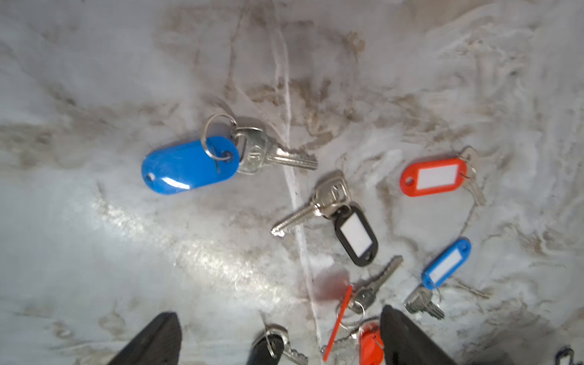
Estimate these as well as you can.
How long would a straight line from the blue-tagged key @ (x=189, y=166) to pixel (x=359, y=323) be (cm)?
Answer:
17.5 centimetres
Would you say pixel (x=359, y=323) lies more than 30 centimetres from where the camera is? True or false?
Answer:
false
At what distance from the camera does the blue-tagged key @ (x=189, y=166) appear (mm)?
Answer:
121 millimetres
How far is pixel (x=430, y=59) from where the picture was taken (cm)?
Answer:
15.0 centimetres
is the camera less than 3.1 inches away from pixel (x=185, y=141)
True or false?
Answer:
false
